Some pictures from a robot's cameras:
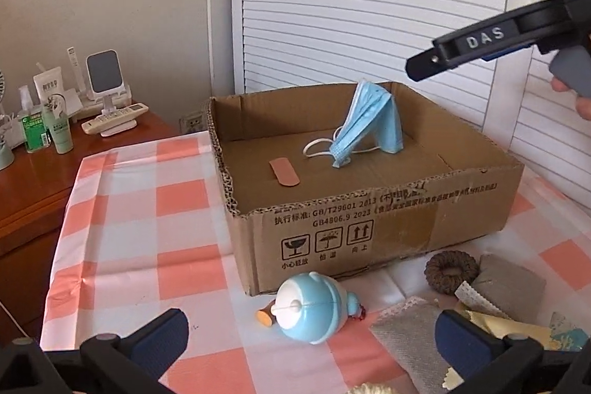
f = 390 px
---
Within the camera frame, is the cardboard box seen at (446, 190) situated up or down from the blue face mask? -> down
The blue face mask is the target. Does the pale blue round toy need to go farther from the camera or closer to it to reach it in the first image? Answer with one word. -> farther
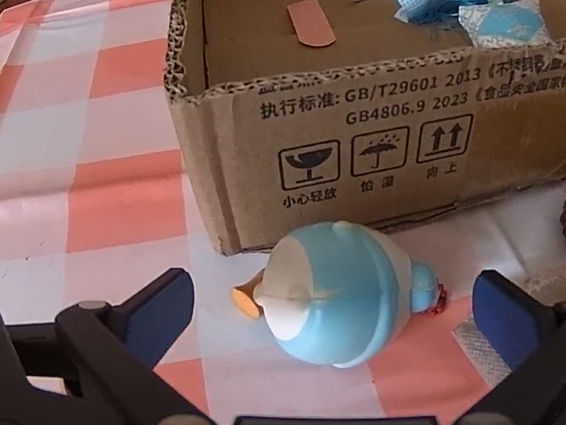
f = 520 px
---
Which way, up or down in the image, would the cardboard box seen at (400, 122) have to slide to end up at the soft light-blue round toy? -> down
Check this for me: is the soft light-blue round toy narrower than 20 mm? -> no
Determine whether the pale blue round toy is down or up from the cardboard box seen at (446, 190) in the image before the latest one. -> down
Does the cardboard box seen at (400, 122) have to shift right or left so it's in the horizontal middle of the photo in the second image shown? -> left
